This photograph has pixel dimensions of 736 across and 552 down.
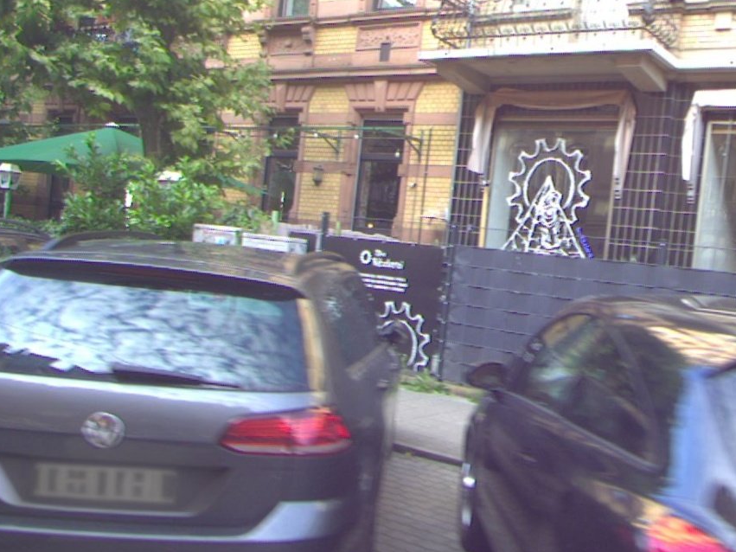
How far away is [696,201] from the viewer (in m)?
11.1

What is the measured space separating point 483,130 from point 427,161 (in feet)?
4.61

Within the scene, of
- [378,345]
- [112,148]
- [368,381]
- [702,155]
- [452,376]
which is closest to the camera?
[368,381]

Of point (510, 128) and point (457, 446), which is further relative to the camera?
point (510, 128)

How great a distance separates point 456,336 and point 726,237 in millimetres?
5261

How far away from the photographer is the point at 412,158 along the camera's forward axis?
14.4 metres

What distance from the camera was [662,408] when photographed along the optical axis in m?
2.11

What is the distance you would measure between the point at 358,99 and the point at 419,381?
7.28m

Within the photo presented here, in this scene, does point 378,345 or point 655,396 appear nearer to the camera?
point 655,396

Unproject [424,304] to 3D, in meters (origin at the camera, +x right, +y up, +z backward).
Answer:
(0.62, -0.30, -9.39)

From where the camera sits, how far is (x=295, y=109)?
53.6 ft

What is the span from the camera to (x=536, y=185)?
14868mm

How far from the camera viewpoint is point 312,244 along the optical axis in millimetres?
10597

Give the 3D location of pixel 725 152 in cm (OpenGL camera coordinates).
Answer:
(503, 171, -1147)

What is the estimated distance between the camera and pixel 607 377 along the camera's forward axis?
2.67 m

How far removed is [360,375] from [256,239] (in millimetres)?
7240

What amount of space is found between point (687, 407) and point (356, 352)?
2003mm

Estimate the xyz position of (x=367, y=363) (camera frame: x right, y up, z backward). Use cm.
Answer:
(0, -38, -391)

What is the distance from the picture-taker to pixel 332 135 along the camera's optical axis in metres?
15.7

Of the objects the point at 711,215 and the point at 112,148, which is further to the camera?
the point at 112,148

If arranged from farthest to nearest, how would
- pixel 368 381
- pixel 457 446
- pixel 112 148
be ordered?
pixel 112 148
pixel 457 446
pixel 368 381

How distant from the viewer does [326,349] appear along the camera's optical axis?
3.27m

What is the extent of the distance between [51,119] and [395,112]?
1026 centimetres
